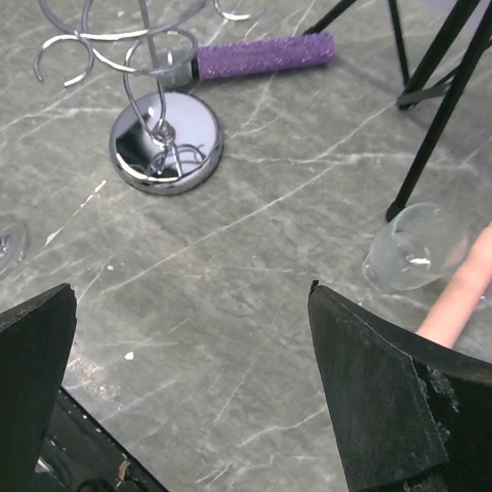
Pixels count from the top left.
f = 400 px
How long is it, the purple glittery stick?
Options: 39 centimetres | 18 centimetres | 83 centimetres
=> 18 centimetres
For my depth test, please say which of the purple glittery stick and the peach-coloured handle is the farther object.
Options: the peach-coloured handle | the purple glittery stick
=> the purple glittery stick
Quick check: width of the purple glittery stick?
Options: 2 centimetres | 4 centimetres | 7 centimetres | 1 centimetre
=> 4 centimetres
